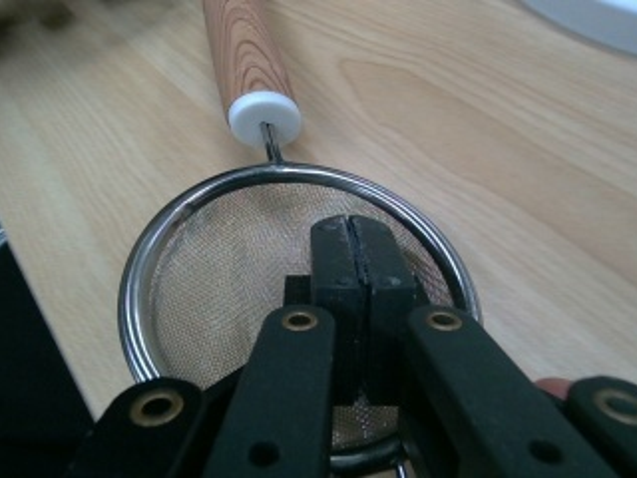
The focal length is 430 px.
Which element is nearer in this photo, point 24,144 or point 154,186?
point 154,186

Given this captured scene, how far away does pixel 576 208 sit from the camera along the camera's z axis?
4.28 inches

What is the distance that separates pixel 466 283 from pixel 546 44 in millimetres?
92

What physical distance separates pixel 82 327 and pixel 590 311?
132 mm

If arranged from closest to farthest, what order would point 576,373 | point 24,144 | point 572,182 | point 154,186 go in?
point 576,373
point 572,182
point 154,186
point 24,144

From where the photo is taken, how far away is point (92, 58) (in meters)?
0.19

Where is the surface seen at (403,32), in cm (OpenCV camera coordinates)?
(3.0, -7.3, 15.2)

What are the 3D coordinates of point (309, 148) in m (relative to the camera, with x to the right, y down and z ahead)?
(-0.003, -0.029, 0.137)

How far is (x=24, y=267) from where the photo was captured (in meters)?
0.14

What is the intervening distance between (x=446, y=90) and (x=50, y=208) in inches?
5.46

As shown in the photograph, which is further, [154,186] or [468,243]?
[154,186]

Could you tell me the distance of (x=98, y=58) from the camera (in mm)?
186

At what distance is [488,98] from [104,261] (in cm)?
12.8

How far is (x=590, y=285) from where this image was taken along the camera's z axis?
0.10 meters

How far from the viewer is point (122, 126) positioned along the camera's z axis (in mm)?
161

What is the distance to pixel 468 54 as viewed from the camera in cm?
14.1

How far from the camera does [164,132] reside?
15.5cm

